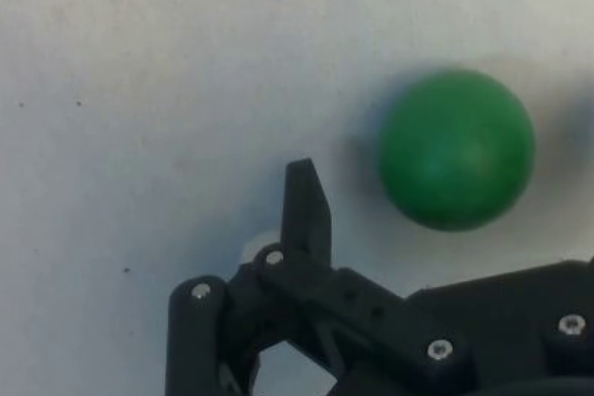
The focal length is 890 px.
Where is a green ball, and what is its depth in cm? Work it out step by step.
Position in the image: (457, 147)
Opposite edges: (455, 69), (455, 230)
Size in pixels = 230 - 69 = 161 px
Physical size: about 4.1 cm
Depth = focal length * physical size / size in pixels = 890 * 4.1 / 161 = 22.7 cm
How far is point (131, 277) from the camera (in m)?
0.29
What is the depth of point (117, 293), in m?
0.29
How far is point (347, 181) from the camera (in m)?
0.27
